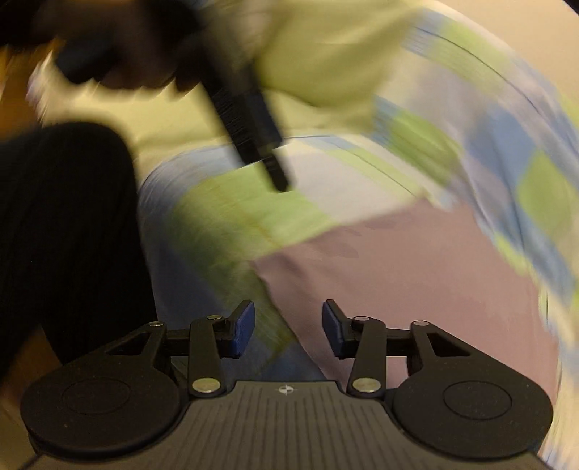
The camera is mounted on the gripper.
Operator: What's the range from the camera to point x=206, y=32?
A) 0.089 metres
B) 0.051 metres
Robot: A
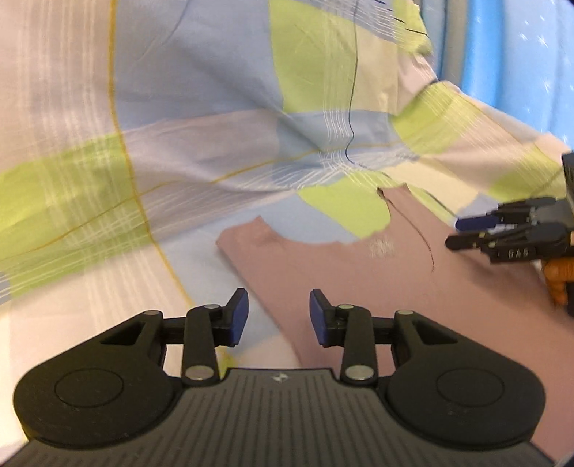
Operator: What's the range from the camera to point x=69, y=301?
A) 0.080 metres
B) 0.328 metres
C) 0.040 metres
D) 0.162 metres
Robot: D
